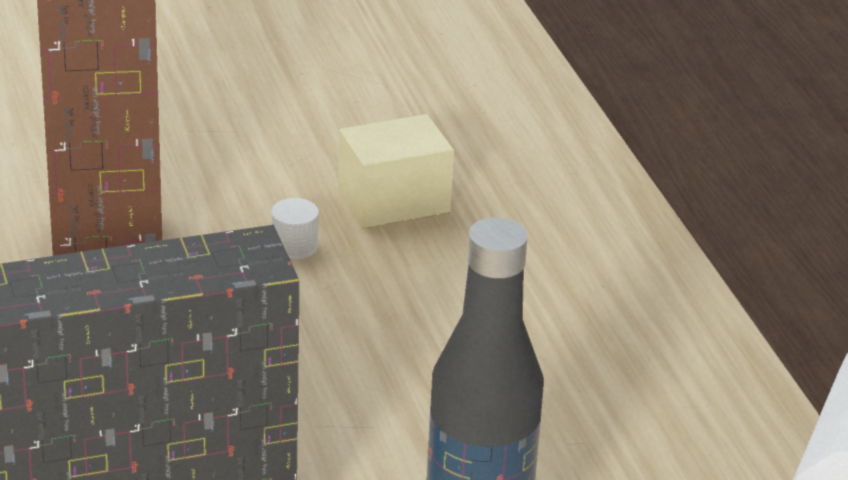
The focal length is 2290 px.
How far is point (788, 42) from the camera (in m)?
3.182
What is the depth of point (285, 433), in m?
1.256
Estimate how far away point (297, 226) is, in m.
1.529
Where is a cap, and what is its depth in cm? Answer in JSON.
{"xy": [296, 226], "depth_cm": 152.9}
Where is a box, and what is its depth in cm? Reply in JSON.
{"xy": [395, 170], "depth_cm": 156.0}
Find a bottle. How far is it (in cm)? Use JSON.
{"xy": [488, 369], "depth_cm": 119.1}
